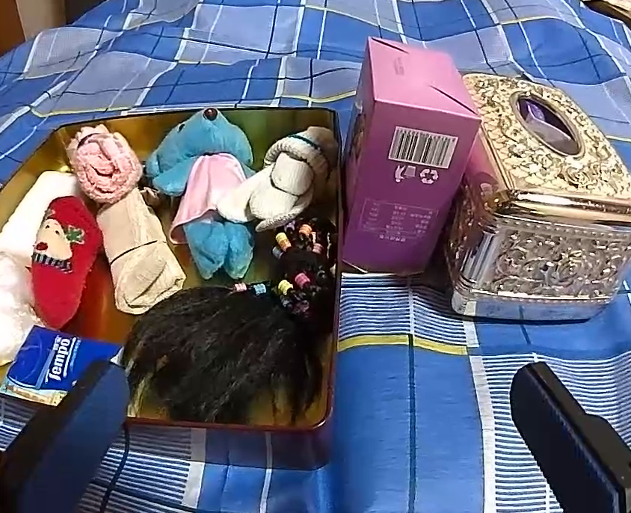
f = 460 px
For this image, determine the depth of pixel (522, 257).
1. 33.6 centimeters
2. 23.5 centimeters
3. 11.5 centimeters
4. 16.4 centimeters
2
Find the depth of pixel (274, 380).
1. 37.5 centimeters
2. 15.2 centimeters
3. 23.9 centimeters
3
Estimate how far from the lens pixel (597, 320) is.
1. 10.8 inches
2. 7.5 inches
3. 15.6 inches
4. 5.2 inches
1
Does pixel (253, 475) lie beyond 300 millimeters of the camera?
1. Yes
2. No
2
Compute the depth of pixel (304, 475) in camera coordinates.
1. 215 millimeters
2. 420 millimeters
1
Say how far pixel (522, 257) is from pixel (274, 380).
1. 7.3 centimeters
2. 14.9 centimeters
2
